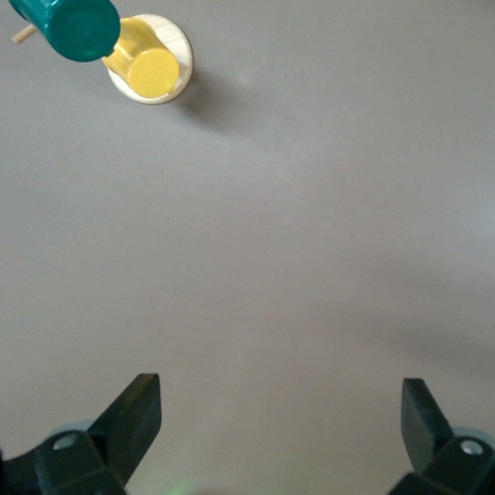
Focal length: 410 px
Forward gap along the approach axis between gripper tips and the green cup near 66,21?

0.226 meters

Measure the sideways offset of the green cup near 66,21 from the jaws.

0.208 meters to the left

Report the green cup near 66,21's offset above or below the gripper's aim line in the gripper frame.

0.246 meters up

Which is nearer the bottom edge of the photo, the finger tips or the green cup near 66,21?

the finger tips

